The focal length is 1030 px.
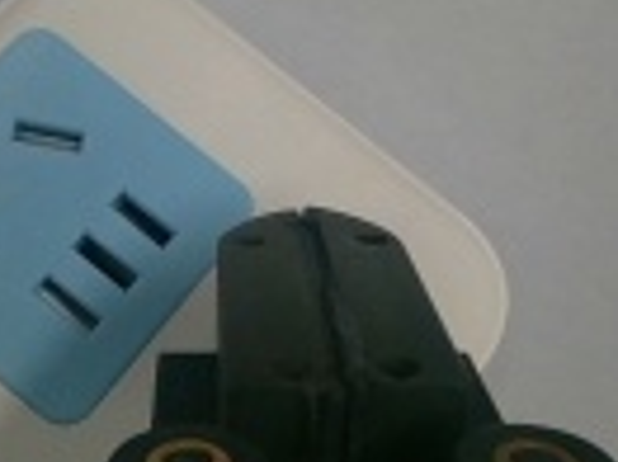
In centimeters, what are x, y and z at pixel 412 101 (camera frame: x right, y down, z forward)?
(1.5, -2.0, 15.9)

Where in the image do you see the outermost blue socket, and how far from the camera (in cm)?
(44, 228), 11.2 cm

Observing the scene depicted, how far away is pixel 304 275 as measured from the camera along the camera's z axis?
9.3 cm

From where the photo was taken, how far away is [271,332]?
8.4 centimetres

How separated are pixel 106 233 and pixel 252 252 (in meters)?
0.021

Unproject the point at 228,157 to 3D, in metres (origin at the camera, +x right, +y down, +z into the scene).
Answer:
(-0.010, -0.009, 0.119)

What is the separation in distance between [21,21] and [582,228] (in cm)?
8.9

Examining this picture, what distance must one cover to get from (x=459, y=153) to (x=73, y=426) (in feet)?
0.254

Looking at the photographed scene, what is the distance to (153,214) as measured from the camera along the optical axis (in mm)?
115

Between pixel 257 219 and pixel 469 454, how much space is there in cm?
5.4

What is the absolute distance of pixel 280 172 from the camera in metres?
0.121

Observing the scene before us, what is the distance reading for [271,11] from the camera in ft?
0.517

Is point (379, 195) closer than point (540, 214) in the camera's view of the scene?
Yes

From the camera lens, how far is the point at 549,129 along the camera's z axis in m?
0.163

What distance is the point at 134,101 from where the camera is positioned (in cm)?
11.8

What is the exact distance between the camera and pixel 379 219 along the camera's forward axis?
122 millimetres

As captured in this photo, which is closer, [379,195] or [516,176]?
[379,195]

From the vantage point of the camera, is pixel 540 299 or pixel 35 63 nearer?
pixel 35 63
